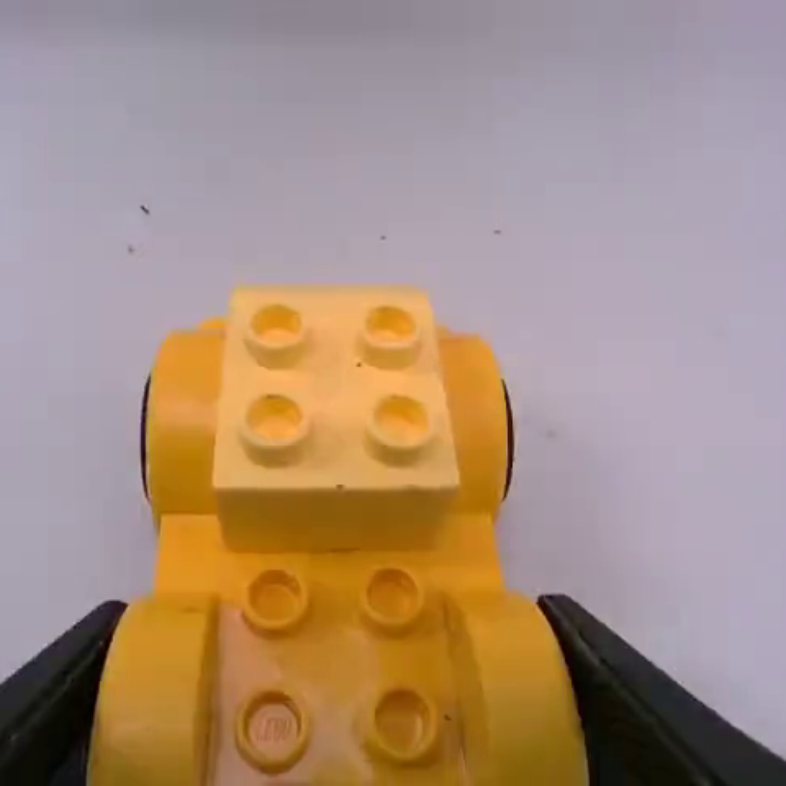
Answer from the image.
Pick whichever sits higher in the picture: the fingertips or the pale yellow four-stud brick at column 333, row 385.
the pale yellow four-stud brick at column 333, row 385
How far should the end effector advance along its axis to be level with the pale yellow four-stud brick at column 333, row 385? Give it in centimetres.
1.0 centimetres
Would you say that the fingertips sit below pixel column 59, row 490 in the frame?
yes
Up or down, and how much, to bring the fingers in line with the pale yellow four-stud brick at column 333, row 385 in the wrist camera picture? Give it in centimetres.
3.6 centimetres up
